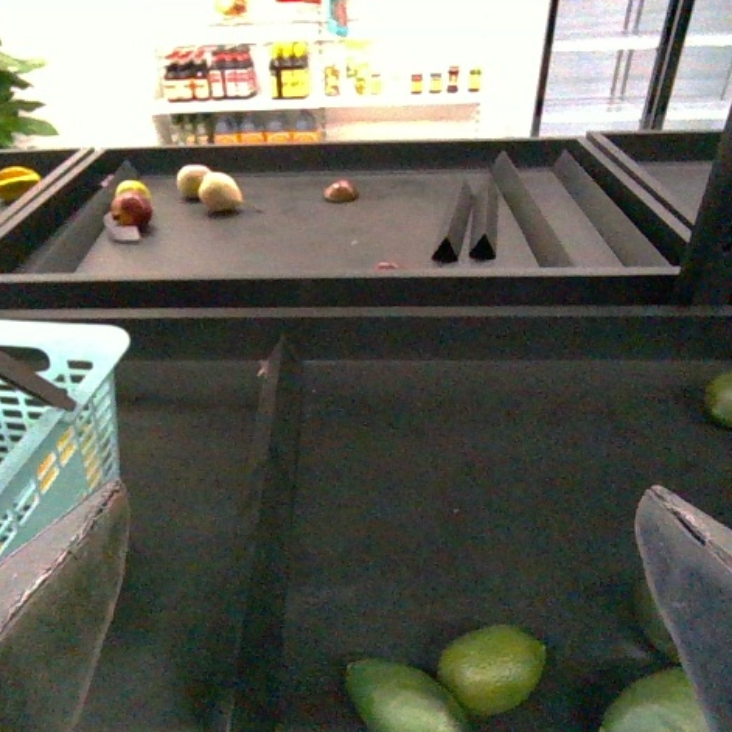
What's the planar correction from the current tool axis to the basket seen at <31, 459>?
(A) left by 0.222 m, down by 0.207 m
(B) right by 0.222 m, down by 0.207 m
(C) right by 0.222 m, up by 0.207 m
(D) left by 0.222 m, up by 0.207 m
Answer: A
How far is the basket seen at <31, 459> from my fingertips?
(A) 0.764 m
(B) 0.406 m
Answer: B
